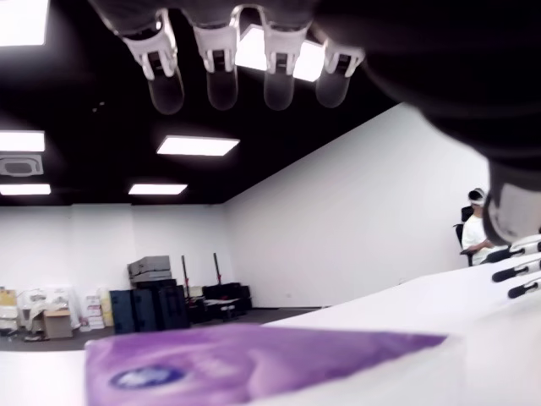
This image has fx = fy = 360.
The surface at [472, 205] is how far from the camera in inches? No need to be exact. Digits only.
105

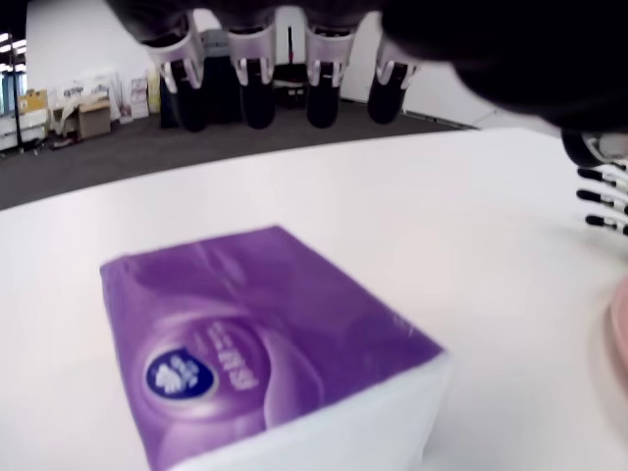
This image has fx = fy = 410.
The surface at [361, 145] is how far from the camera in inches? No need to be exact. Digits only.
26

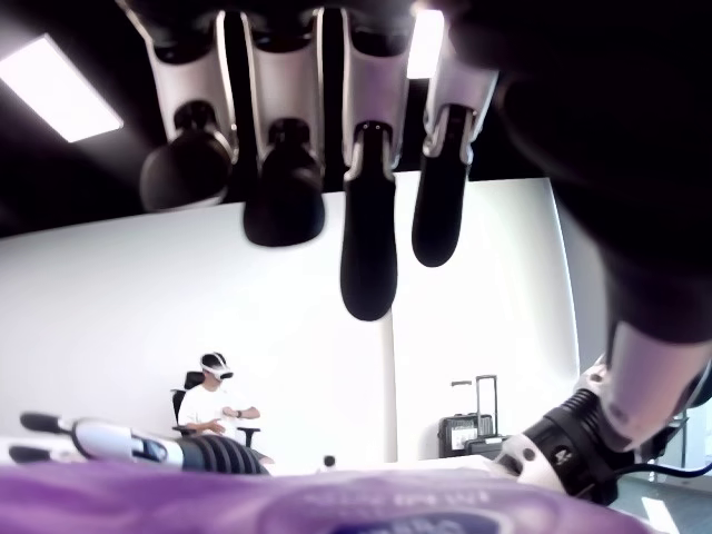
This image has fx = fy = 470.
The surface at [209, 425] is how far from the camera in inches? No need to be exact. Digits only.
104

